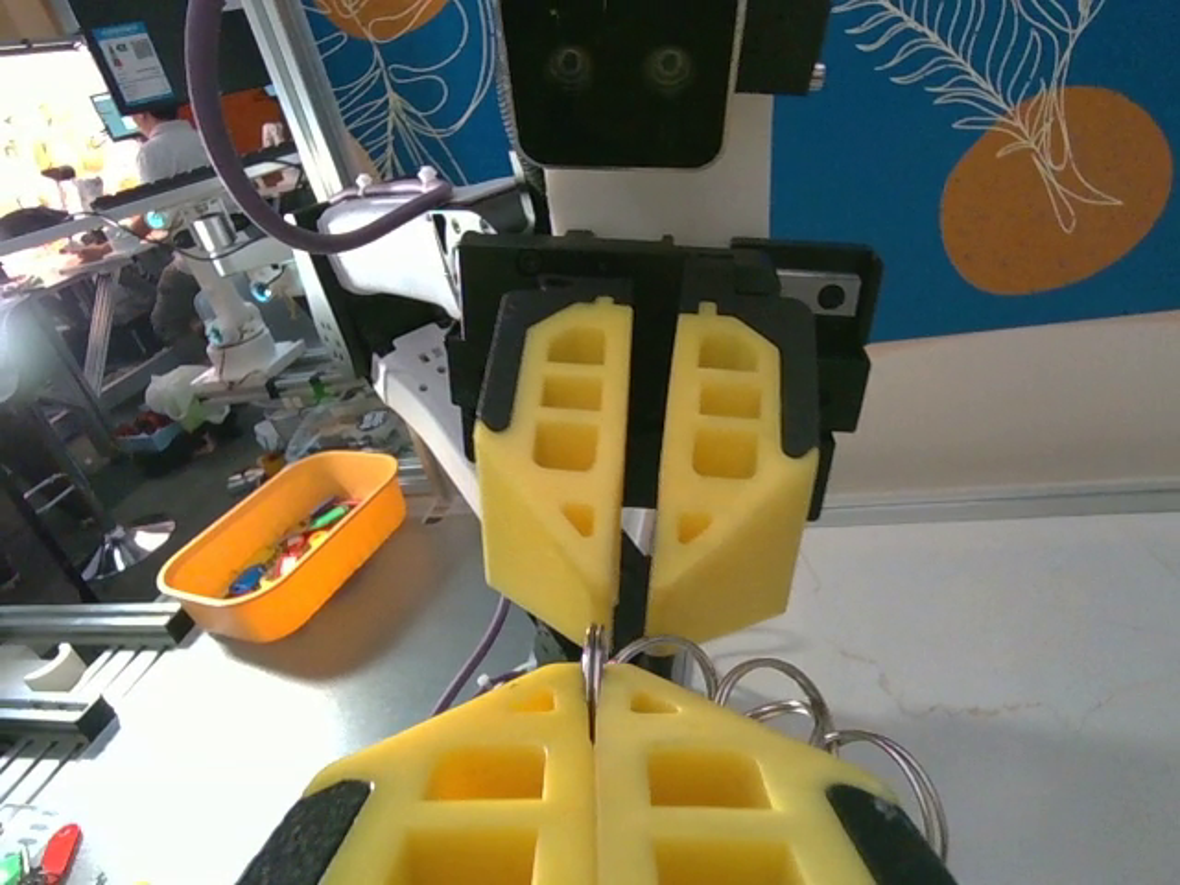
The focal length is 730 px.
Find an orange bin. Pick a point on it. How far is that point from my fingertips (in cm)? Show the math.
Where the fingertips would meet: at (596, 701), depth ≈ 9.4 cm
Orange bin: at (198, 576), depth ≈ 72.8 cm
Forward = object depth − fingertip depth = 72.8 − 9.4 = 63.4 cm
Right of the fingertips ≈ -39.4 cm
Down from the fingertips ≈ 10.2 cm
Straight-line distance = √(forward² + right² + down²) = √(63.4² + (-39.4)² + 10.2²) = 75.3 cm
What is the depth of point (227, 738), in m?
0.585
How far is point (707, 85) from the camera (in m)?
0.135
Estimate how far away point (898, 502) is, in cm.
67.9
